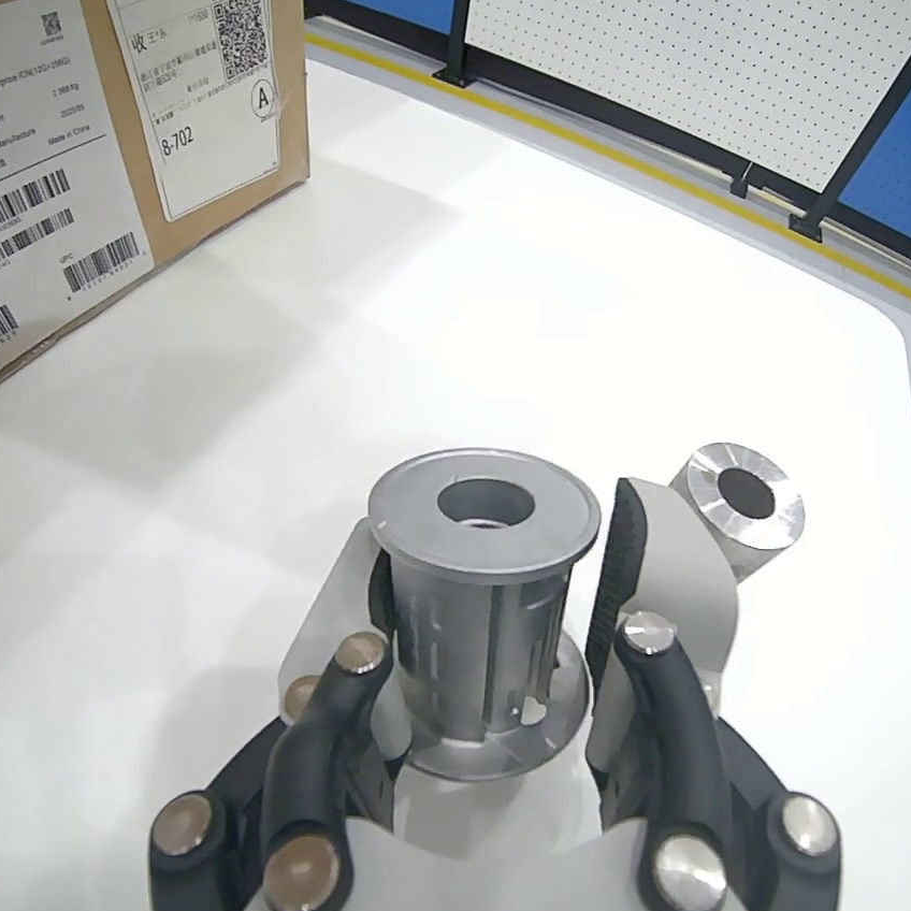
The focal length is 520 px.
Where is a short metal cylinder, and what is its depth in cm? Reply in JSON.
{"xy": [746, 505], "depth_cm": 15.3}
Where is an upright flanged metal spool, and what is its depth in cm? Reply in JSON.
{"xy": [482, 597], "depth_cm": 9.1}
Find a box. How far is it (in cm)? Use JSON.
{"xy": [64, 145], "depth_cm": 15.6}
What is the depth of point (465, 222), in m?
0.29
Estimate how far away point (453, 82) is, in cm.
207.5
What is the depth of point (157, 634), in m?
0.15
